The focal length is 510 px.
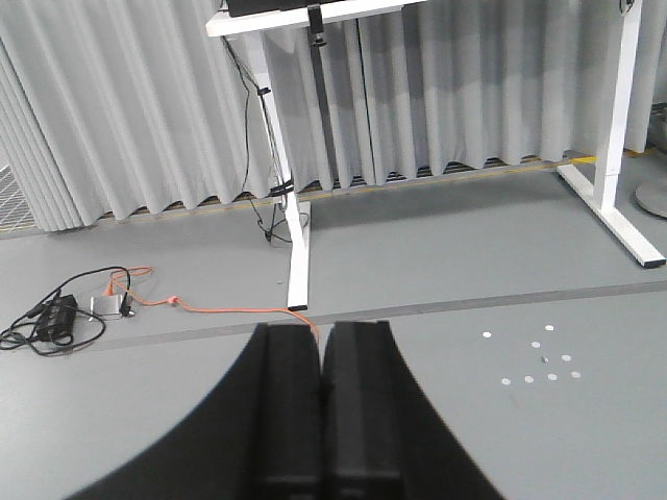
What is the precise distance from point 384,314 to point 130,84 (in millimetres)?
1353

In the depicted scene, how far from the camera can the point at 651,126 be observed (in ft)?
6.789

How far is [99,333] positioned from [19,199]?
1182 mm

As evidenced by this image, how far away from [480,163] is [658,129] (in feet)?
2.265

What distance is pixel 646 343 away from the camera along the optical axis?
1257 mm

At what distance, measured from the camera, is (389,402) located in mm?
99

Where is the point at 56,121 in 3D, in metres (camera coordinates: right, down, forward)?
(-1.062, -0.431, 2.078)

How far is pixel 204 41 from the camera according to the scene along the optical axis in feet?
6.372

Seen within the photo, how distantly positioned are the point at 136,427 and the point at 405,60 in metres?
1.513

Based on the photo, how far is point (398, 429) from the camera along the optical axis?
9.2 cm

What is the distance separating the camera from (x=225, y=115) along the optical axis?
6.829 ft

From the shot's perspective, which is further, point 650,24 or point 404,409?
point 650,24

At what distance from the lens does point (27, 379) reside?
1513 mm

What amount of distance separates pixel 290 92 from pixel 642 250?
1.331 metres

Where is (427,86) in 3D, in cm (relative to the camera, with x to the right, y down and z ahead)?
(40.9, -54.4, 198.0)

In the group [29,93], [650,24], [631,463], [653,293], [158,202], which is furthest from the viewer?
[158,202]

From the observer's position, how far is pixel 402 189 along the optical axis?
2.172 metres

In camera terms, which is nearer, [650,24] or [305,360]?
[305,360]

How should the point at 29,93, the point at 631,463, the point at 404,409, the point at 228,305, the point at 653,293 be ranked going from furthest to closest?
the point at 29,93
the point at 228,305
the point at 653,293
the point at 631,463
the point at 404,409

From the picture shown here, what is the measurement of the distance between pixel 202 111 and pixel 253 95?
0.213 m

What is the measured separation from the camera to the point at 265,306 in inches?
63.38

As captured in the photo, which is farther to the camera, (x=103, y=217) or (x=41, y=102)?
(x=103, y=217)

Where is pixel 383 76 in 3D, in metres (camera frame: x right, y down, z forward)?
(0.236, -0.584, 1.978)
